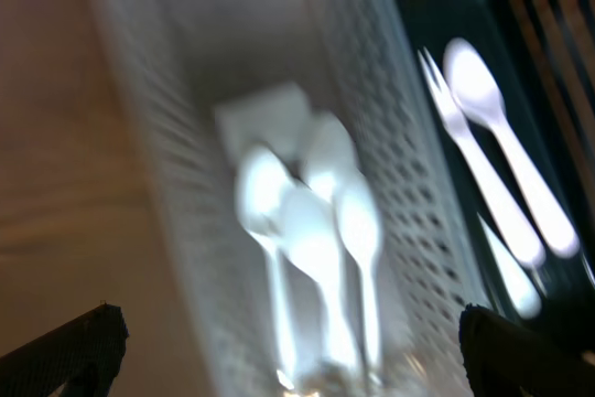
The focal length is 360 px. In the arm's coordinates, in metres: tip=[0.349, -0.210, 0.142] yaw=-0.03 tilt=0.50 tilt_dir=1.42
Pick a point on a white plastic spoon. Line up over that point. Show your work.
White plastic spoon: pixel (477, 95)
Spot straight below the gripper: (272, 259)
Gap right in the image ≈ 0.139 m
Gap up in the image ≈ 0.113 m
Image right, in the arm's axes = (cos(yaw), sin(yaw)) = (cos(-0.03), sin(-0.03)) = (1.000, -0.030)
Image up, in the arm's axes = (-sin(yaw), cos(yaw)) = (0.030, 1.000)
Move = gap right × image right + gap up × image up = 0.139 × (1.000, -0.030) + 0.113 × (0.030, 1.000) = (0.142, 0.109) m
Goal = tip + move = (0.349, -0.210) + (0.142, 0.109) = (0.491, -0.101) m
Distance to move = √(0.142² + 0.109²) = 0.179 m
Lined up before moving (within 0.02 m)? 0.179 ≥ 0.02, so no
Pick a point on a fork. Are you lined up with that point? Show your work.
Fork: pixel (517, 229)
Spot straight below the gripper: (272, 259)
Gap right in the image ≈ 0.168 m
Gap up in the image ≈ 0.021 m
Image right, in the arm's axes = (cos(yaw), sin(yaw)) = (cos(-0.03), sin(-0.03)) = (1.000, -0.030)
Image up, in the arm's axes = (-sin(yaw), cos(yaw)) = (0.030, 1.000)
Move = gap right × image right + gap up × image up = 0.168 × (1.000, -0.030) + 0.021 × (0.030, 1.000) = (0.169, 0.016) m
Goal = tip + move = (0.349, -0.210) + (0.169, 0.016) = (0.518, -0.194) m
Distance to move = √(0.169² + 0.016²) = 0.170 m
Lined up (within 0.02 m)? 0.170 ≥ 0.02, so no
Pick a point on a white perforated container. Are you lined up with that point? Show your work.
White perforated container: pixel (203, 51)
Spot straight below the gripper: (272, 259)
Gap right in the image ≈ -0.049 m
Gap up in the image ≈ 0.143 m
Image right, in the arm's axes = (cos(yaw), sin(yaw)) = (cos(-0.03), sin(-0.03)) = (1.000, -0.030)
Image up, in the arm's axes = (-sin(yaw), cos(yaw)) = (0.030, 1.000)
Move = gap right × image right + gap up × image up = -0.049 × (1.000, -0.030) + 0.143 × (0.030, 1.000) = (-0.045, 0.144) m
Goal = tip + move = (0.349, -0.210) + (-0.045, 0.144) = (0.304, -0.066) m
Distance to move = √((-0.045)² + 0.144²) = 0.151 m
Lined up (within 0.02 m)? 0.151 ≥ 0.02, so no
